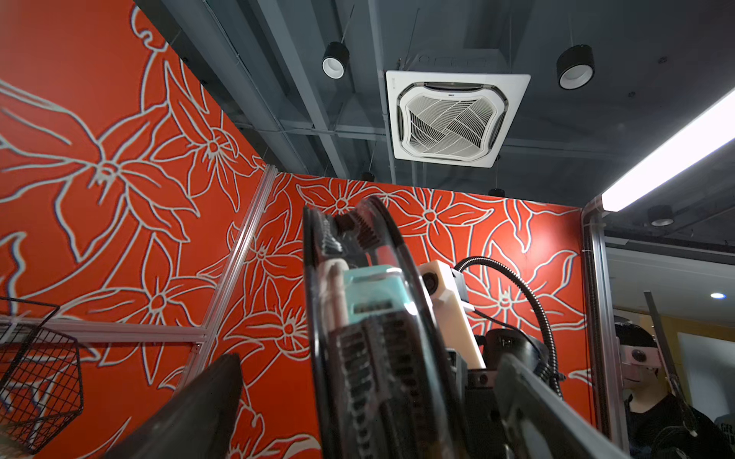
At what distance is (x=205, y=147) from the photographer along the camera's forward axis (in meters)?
0.680

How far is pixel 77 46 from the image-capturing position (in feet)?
1.380

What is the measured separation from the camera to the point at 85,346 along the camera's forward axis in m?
0.489

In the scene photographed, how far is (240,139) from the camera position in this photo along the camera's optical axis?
797mm

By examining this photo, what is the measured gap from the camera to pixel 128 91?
0.497 metres

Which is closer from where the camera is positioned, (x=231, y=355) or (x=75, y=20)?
(x=231, y=355)

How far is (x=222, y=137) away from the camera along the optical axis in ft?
2.398

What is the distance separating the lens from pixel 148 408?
24.69 inches

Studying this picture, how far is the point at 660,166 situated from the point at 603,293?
0.959ft

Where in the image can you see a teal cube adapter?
(374,290)

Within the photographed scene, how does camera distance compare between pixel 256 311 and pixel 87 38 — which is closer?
pixel 87 38

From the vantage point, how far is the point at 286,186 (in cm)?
93.3

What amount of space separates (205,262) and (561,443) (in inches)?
33.59

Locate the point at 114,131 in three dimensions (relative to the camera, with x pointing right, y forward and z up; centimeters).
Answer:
(-48.5, 48.5, 16.1)

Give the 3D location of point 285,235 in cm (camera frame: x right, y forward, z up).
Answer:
(-28.8, 85.9, -4.1)

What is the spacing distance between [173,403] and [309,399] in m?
0.719

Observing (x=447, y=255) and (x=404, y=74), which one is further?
(x=404, y=74)

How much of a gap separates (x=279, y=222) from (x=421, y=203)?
482 mm
